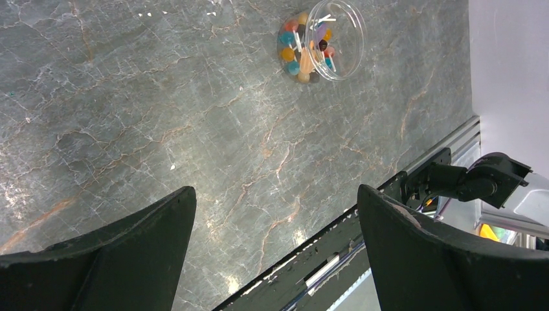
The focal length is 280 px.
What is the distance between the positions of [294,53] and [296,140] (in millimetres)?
101

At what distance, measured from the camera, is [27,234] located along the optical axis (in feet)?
0.653

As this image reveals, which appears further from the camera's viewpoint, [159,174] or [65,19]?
[159,174]

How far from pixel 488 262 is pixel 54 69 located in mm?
263

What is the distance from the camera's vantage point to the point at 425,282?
8.0cm

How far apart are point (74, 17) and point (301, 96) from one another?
0.230m

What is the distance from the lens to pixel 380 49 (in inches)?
17.15

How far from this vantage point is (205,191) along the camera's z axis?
10.98 inches

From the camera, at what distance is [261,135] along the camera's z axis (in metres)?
0.315

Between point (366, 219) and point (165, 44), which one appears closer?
point (366, 219)

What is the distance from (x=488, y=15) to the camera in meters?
0.625

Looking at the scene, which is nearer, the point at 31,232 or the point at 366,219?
the point at 366,219

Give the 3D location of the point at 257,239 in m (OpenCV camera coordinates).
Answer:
(-0.025, 0.096, 0.324)

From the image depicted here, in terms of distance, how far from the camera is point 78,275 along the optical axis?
0.061 metres

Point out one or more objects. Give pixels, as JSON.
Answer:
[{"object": "jar", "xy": [322, 40]}]

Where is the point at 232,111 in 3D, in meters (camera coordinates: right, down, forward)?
(-0.048, -0.046, 0.290)

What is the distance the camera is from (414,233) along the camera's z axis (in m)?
0.086

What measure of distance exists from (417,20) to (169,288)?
567 millimetres
